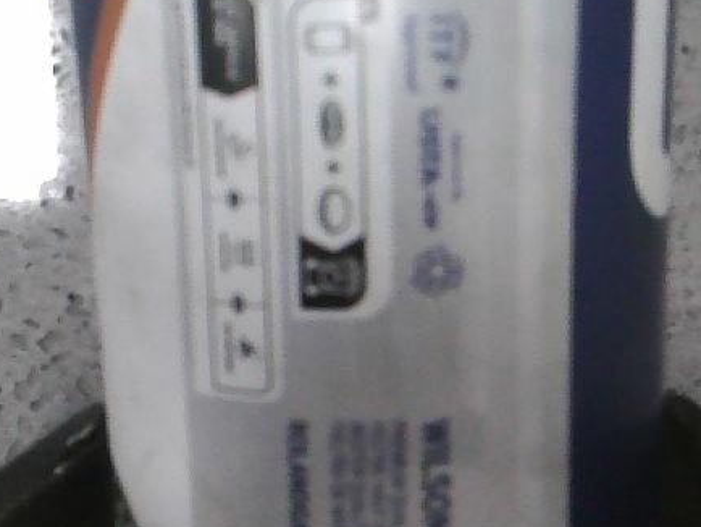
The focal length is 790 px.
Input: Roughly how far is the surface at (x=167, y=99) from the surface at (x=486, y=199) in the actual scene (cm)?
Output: Around 3.0 centimeters, point to point.
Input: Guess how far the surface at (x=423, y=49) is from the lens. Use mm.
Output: 67 millimeters, roughly.
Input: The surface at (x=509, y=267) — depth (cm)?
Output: Somewhere near 7.2 centimeters.
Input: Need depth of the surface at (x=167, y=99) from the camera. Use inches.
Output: It's about 2.8 inches away.
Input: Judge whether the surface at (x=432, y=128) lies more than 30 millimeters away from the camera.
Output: Yes
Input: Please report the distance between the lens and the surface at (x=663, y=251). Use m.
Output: It's 0.083 meters away.
